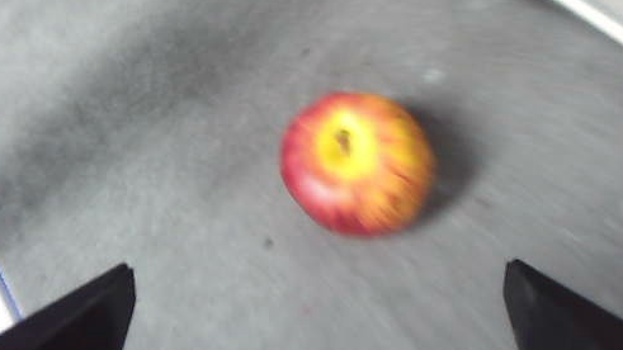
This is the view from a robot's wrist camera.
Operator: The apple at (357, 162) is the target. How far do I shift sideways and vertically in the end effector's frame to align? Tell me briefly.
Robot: Move the gripper 1.7 cm right and 3.1 cm down.
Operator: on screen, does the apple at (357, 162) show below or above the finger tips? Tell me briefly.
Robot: In the image, the apple at (357, 162) is above the finger tips.
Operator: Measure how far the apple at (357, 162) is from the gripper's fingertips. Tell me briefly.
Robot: Looks like 14.1 cm.
